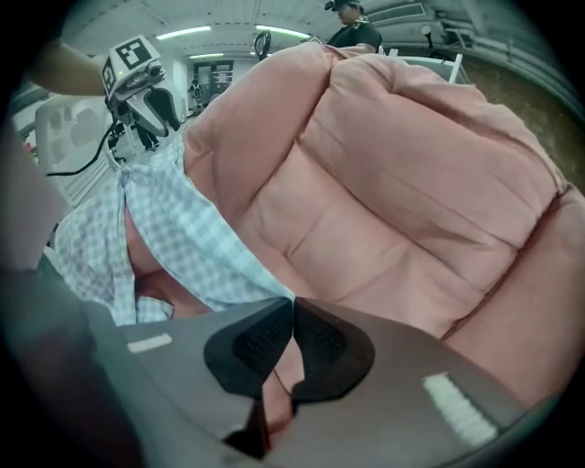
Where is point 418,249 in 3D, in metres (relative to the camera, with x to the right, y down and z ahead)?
(0.138, 0.022, 0.124)

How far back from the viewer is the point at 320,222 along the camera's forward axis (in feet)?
0.63

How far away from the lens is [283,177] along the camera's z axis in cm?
21.5

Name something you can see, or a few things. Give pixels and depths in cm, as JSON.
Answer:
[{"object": "pink cushion", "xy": [411, 183], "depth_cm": 11.4}]

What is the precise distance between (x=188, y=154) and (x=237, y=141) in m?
0.09

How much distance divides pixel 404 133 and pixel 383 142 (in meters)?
0.03

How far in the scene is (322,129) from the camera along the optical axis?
6.85 inches

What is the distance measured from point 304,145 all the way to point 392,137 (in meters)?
0.13

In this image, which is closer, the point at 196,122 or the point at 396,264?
the point at 396,264

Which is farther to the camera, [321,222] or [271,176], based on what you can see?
[271,176]

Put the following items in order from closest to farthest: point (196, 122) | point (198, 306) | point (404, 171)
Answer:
point (404, 171)
point (196, 122)
point (198, 306)

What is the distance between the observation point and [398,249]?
13.8cm

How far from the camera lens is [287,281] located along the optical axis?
21.9 centimetres

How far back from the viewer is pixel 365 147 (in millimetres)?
139

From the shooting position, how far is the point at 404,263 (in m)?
0.13

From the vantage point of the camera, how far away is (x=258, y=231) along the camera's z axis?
0.23m

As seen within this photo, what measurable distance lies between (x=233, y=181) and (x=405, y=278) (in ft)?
0.94

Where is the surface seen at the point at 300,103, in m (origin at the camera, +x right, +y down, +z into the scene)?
(0.008, -0.210, 0.182)
